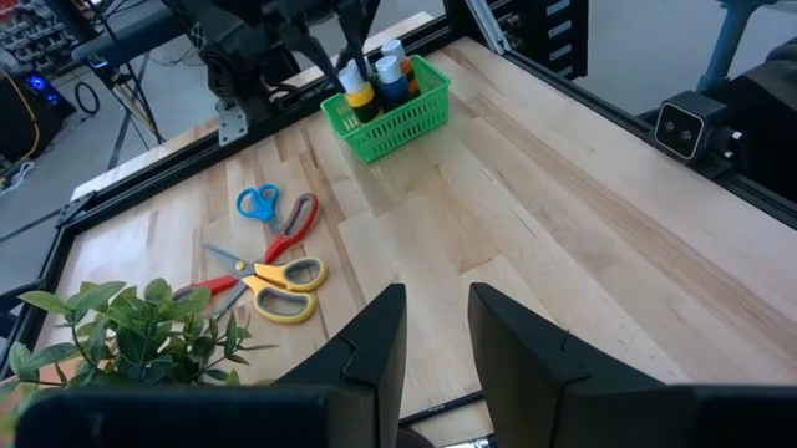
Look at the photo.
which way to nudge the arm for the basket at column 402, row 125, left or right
Left
